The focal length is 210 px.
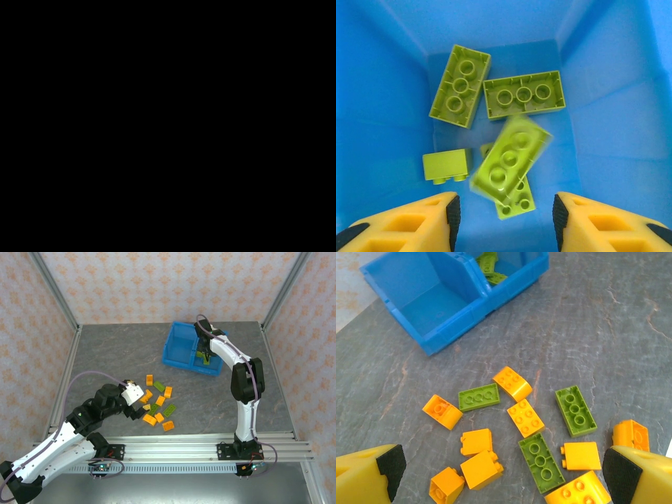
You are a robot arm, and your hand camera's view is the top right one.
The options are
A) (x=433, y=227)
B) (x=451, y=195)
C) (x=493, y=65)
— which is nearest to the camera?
(x=433, y=227)

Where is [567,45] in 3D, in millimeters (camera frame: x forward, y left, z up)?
(170, -51, 65)

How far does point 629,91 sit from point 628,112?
11mm

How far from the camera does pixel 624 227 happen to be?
65 millimetres

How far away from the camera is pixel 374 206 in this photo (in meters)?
0.097

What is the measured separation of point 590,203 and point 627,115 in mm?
55

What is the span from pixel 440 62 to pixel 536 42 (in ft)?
0.303

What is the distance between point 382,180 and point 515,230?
4.74 inches

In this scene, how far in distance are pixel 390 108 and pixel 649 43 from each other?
138 mm

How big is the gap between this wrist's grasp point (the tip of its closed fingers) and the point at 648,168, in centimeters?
6.9

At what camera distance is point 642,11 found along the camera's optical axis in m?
0.089

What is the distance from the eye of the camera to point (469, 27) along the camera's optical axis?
15.7 cm

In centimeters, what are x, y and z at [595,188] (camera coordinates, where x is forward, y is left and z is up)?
(15.5, -6.8, -4.9)

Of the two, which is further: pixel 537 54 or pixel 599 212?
pixel 537 54

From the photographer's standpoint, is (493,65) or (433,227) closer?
(433,227)

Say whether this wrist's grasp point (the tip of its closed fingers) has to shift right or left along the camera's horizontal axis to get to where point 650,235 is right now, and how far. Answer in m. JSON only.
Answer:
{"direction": "right", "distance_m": 0.040}

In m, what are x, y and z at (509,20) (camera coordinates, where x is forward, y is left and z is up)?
(0.154, -0.002, 0.079)

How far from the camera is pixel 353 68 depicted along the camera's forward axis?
94 millimetres

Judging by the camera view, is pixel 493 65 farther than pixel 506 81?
Yes

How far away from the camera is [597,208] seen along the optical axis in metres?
0.074

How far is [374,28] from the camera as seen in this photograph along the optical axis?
115 mm

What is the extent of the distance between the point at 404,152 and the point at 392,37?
0.076 m

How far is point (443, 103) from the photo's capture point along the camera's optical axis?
17.1 cm

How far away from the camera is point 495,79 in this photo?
166 mm

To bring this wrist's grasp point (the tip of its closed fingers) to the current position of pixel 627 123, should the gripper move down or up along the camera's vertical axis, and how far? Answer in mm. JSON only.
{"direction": "up", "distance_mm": 35}

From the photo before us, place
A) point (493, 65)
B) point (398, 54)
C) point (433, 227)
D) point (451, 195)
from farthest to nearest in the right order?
1. point (493, 65)
2. point (398, 54)
3. point (451, 195)
4. point (433, 227)

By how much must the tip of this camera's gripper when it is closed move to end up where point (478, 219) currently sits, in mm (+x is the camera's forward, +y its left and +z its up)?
(85, 25, -48)
